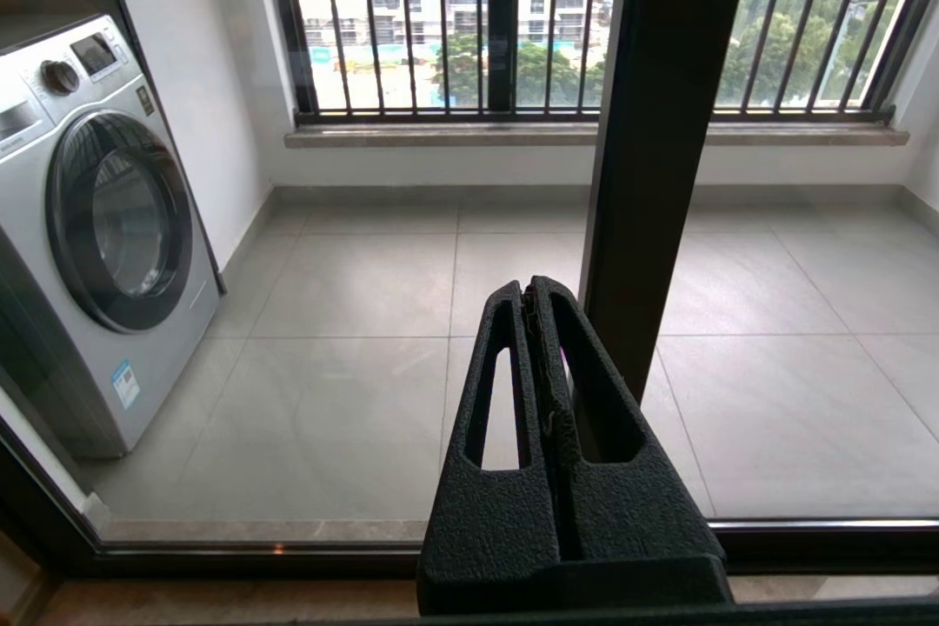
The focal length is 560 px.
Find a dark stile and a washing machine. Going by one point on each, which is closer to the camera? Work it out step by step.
Dark stile: at (779, 105), depth ≈ 226.4 cm
Washing machine: at (56, 170), depth ≈ 104.8 cm
Comparison: 104.8 < 226.4
Closer to the camera: washing machine
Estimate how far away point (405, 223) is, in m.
2.09
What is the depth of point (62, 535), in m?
1.01
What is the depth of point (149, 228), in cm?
132.2
